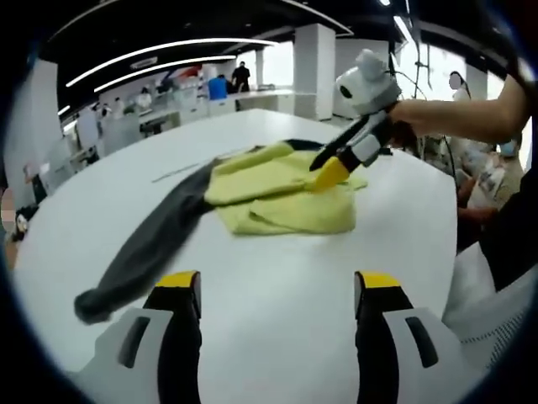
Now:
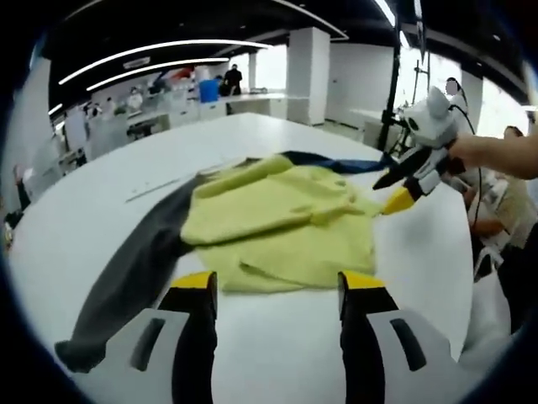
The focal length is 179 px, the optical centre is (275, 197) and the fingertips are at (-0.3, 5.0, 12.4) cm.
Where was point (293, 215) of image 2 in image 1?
[292, 184]
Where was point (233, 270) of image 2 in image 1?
[244, 220]
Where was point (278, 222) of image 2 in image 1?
[280, 188]
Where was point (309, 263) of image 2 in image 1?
[303, 215]
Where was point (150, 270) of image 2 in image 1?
[179, 222]
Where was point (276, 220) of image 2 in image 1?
[278, 186]
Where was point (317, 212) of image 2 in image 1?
[310, 181]
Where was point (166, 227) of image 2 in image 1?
[192, 194]
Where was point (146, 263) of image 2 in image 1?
[176, 217]
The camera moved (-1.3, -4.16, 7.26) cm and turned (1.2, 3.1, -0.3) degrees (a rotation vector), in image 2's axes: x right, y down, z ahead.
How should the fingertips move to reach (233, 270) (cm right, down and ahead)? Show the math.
Match in image 1: (244, 220)
Lens distortion: too large to triangulate
Estimated depth ~ 17.9 cm
Right of the camera ~ -4.6 cm
Down from the camera ~ 7.9 cm
From the fingertips = (right, down, depth) - fingertips = (-4.6, 7.9, 17.9) - (-0.3, 5.0, 12.4) = (-4.3, 2.9, 5.5) cm
If I closed now, would that point be between the fingertips? no
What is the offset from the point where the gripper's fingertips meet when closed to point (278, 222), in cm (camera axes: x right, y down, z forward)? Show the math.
Match in image 1: (280, 188)
Lens distortion: small
Without the rotation = (280, 188) rotated by (-1.2, -3.1, 0.3) degrees = (270, 192)
Shift in y = 192 - 222 = -30 px
Pixels from centre = 192 - 197 = -5 px
Depth = (focal length * move down - pixels from centre * move ahead) / shift = (179 * (-4.16) - (-5) * 7.26) / (-30) = (-744.64 - (-36.3)) / (-30) = -708.34 / (-30) = 23.6 cm
Right of the camera = (x - centre x) * depth / focal length = (278 - 275) * 23.6 / 179 = 0.4 cm
Down from the camera = (y - centre y) * depth / focal length = (222 - 197) * 23.6 / 179 = 3.3 cm
From the fingertips = (right, down, depth) - fingertips = (0.4, 3.3, 23.6) - (-0.3, 5.0, 12.4) = (0.7, -1.7, 11.2) cm
If I closed now, would that point be between the fingertips? no
